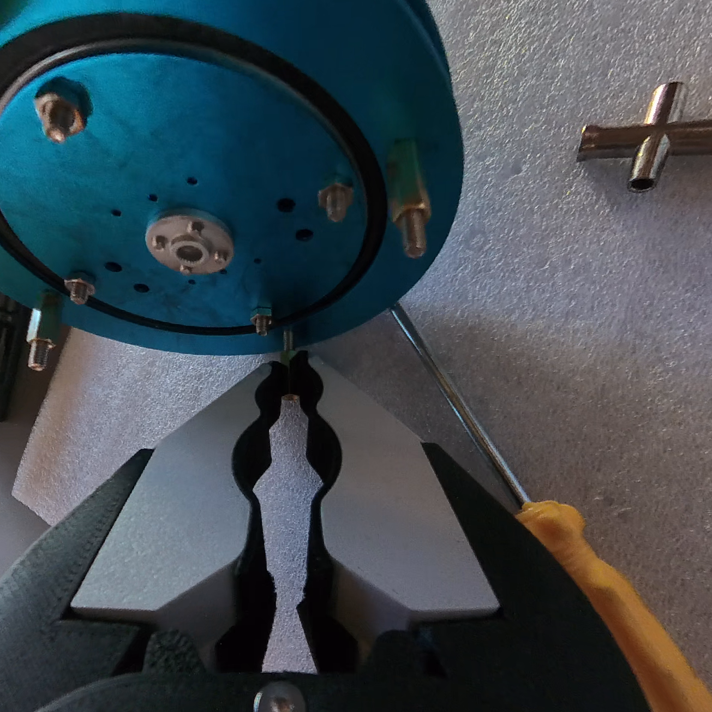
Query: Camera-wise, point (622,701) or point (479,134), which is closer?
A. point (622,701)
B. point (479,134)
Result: A
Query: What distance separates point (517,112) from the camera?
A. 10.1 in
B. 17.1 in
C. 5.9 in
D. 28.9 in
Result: C
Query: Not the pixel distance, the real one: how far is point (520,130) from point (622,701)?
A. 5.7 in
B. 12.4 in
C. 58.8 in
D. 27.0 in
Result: A
